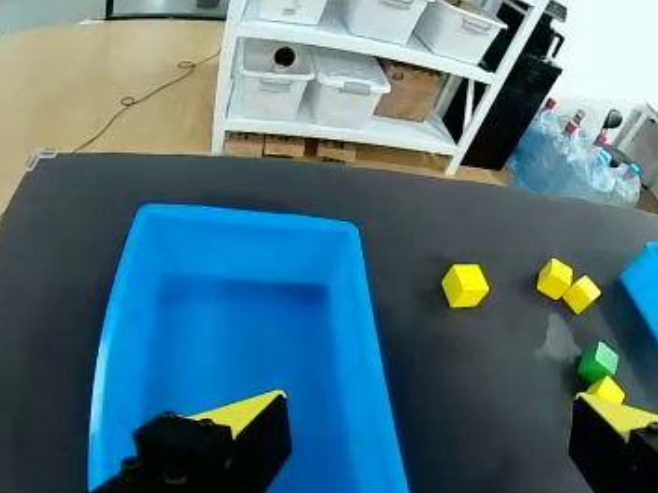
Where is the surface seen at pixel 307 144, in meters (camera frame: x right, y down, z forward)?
(-0.105, -0.442, 1.676)

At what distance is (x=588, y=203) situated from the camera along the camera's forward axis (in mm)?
577

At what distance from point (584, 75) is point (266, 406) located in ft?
8.550

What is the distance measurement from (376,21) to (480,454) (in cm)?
139.0

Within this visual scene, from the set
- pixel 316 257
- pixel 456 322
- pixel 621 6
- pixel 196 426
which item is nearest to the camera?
pixel 196 426

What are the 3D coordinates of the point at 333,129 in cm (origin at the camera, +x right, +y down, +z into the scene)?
(0.5, -47.9, 157.0)

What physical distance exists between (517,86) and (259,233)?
1698mm

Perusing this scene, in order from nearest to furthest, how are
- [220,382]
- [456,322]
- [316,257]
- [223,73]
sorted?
[220,382]
[316,257]
[456,322]
[223,73]

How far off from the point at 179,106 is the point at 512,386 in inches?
72.02

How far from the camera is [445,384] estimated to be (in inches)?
11.79

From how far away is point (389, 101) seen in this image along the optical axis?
1.627 meters

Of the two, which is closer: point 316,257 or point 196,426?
point 196,426

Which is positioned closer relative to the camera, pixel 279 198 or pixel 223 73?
pixel 279 198

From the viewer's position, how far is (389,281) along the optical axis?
36.3cm

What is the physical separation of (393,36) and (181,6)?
2009 millimetres

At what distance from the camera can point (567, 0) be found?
61.37 inches

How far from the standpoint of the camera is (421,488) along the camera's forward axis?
0.775 ft

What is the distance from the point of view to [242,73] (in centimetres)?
131.4

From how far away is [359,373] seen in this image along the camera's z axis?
0.240m

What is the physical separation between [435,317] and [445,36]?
133.4 cm

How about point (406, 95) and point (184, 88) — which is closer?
point (406, 95)

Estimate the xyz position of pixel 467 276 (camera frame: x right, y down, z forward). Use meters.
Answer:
(0.128, 0.028, 0.348)

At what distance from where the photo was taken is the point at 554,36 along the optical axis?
1411mm
